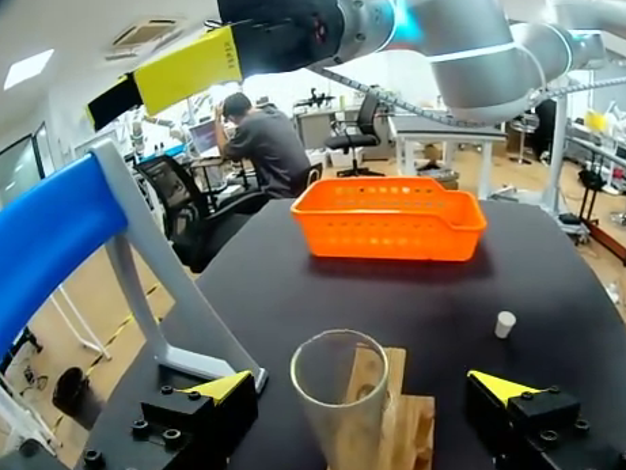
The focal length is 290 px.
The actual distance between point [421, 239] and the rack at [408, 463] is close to 30 centimeters.
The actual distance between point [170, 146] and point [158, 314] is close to 228 centimeters.
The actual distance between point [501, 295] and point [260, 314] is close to 33 centimeters.
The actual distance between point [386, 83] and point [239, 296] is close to 497 centimeters.
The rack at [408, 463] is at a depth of 16 centimeters.
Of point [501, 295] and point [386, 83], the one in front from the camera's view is point [501, 295].
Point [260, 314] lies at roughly 38 centimeters from the camera.
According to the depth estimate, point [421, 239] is 40 centimeters from the camera.
